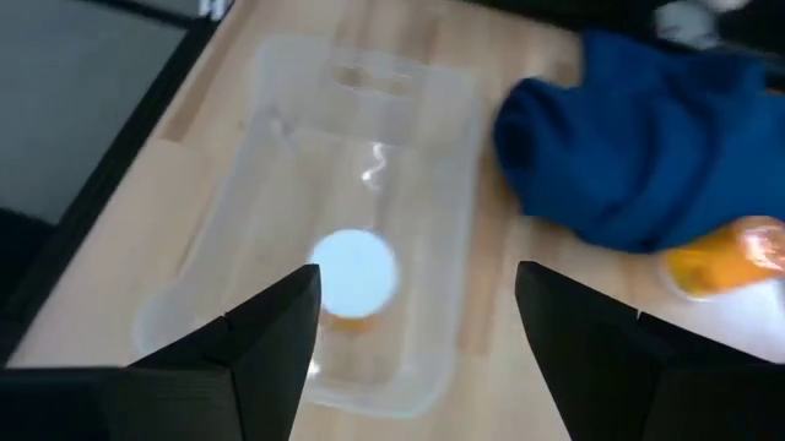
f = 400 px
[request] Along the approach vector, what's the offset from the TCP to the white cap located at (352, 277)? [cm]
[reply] Approx. 8.6 centimetres
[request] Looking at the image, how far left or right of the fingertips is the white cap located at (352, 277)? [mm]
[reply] Left by 30 millimetres
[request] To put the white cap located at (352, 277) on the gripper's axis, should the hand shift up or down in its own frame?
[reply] Down
